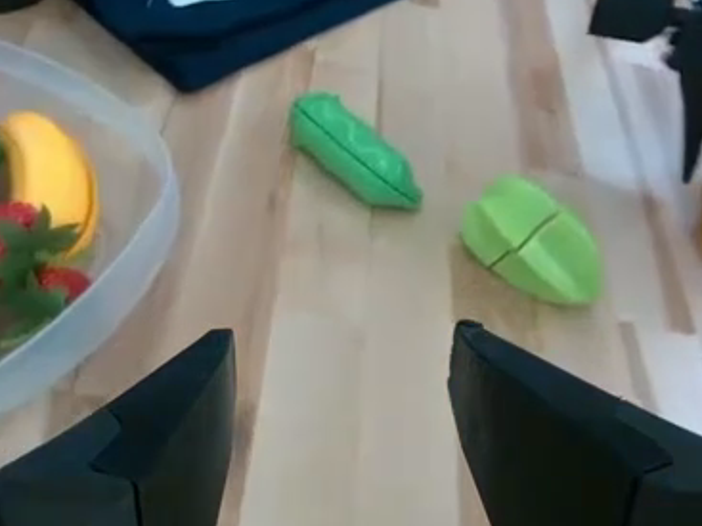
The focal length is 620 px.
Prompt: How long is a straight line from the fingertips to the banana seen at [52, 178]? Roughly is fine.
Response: About 200mm

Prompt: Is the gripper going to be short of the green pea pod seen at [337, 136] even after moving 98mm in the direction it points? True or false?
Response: True

